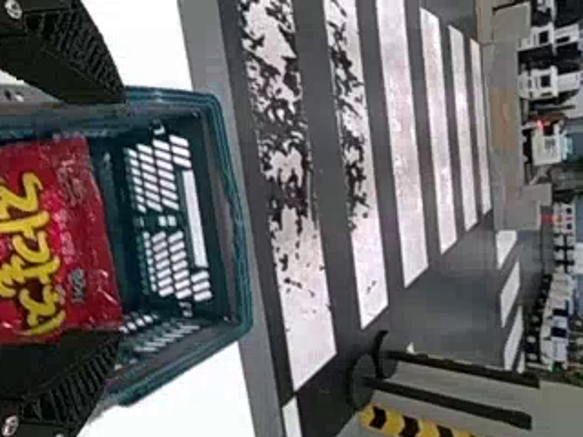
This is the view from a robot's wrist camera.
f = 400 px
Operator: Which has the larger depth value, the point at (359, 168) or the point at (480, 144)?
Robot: the point at (480, 144)
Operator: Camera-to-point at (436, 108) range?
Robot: 3.78 m
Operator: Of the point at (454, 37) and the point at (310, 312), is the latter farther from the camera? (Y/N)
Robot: N
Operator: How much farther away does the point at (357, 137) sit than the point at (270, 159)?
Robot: 0.69 m
